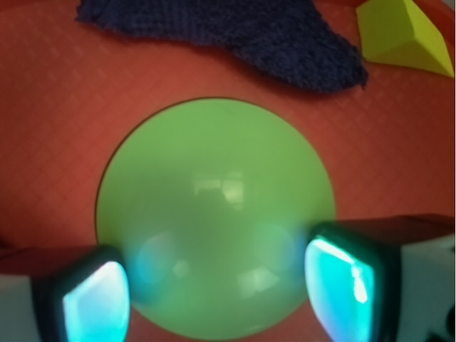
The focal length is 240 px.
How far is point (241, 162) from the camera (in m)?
0.067
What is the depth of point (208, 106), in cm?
6.9
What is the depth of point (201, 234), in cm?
6.4
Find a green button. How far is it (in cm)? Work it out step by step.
Pixel: (214, 213)
Edges: (102, 179), (303, 250)
Apparent span = √((303 − 102)² + (250 − 179)²) = 213 px
True span ≈ 6.1 cm
Depth = focal length × true span / apparent span = 240 × 6.1 / 213 = 6.9 cm
